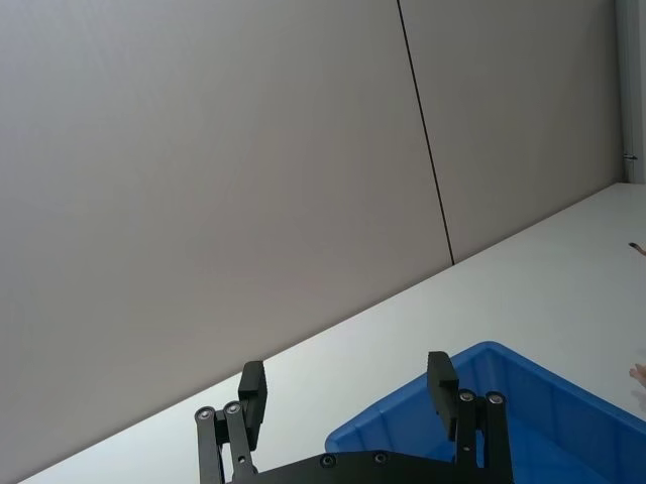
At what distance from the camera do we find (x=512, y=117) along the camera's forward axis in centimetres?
67.3

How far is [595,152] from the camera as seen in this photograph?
2.519 ft

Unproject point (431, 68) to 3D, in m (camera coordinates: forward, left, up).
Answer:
(0.597, -0.161, 0.253)

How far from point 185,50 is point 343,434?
1.449 ft

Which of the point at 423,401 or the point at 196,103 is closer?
the point at 423,401

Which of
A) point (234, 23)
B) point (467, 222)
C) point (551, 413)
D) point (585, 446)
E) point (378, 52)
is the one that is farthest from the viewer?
point (467, 222)

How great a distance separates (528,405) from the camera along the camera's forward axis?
1.080ft

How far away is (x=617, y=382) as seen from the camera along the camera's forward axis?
359mm

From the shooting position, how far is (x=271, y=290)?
557 mm

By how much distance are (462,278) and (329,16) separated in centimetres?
42.9

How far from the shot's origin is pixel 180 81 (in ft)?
1.538

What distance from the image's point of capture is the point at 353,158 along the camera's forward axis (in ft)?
1.882

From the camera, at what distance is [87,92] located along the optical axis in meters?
0.434

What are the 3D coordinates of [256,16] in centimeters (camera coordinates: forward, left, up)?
(49.0, 8.4, 27.2)

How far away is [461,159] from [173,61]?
17.73 inches

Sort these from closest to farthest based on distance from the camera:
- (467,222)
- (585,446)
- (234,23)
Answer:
1. (585,446)
2. (234,23)
3. (467,222)

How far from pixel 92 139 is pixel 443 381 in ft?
1.476

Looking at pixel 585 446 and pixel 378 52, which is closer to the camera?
pixel 585 446

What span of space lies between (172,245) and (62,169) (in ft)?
0.473

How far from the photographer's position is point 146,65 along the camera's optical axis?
0.452 m

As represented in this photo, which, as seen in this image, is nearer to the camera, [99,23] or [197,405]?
[99,23]

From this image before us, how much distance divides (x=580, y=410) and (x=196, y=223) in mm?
433

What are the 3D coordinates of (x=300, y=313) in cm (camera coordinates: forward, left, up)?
(58.2, 3.5, -11.3)
